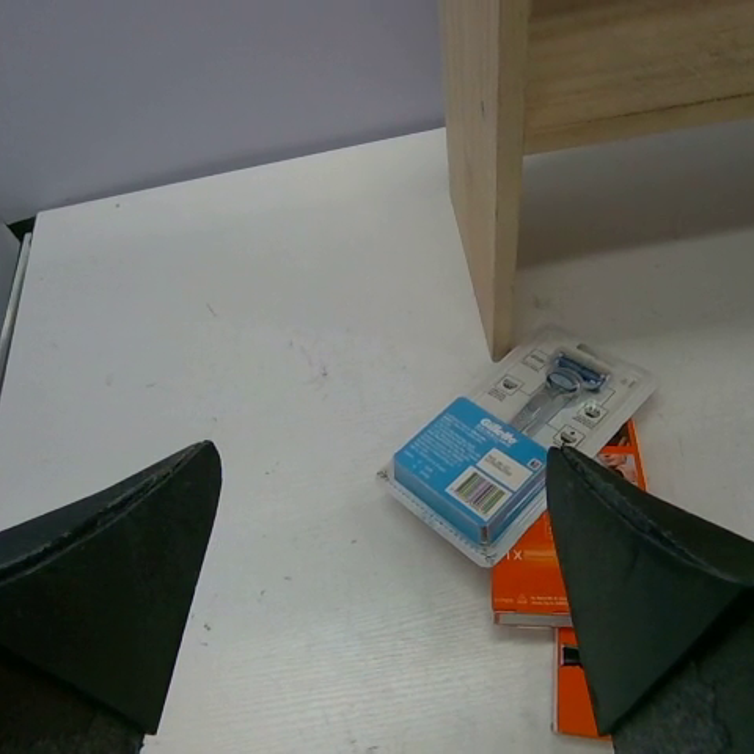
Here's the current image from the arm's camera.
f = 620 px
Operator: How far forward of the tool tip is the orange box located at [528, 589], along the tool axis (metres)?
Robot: 0.054
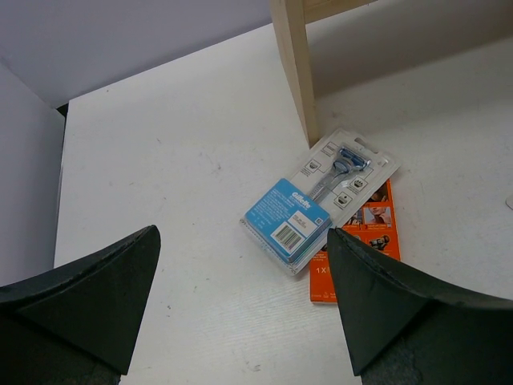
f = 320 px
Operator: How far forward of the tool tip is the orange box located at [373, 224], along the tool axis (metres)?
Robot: 0.125
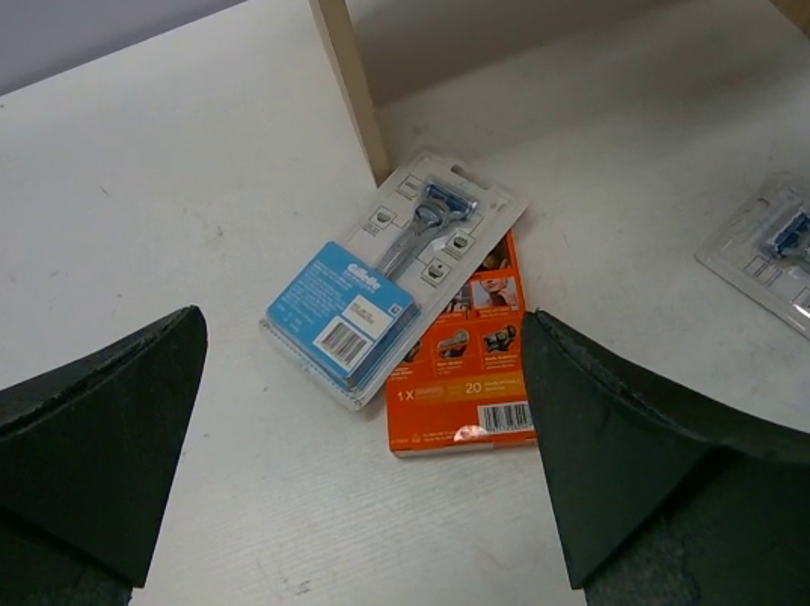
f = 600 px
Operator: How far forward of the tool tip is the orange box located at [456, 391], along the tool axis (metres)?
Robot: 0.089
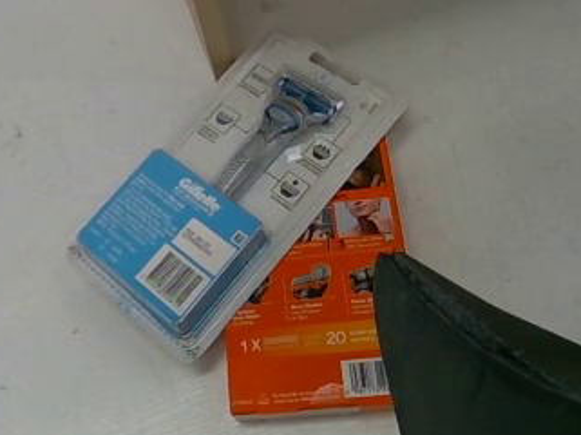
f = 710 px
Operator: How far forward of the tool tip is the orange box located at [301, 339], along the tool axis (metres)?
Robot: 0.086
